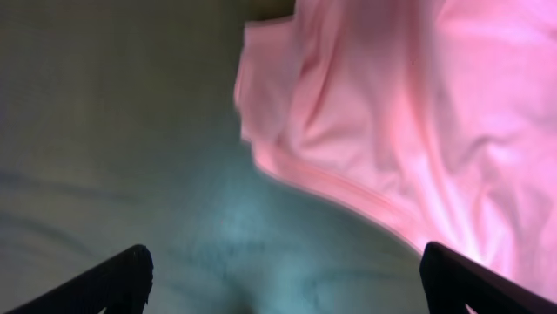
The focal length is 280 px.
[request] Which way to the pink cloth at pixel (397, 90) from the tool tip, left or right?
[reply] right
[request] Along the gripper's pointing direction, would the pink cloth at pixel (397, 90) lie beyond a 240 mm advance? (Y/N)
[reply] N
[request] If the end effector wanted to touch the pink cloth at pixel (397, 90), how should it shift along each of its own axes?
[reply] 95 mm to the right / 21 mm up / 159 mm forward
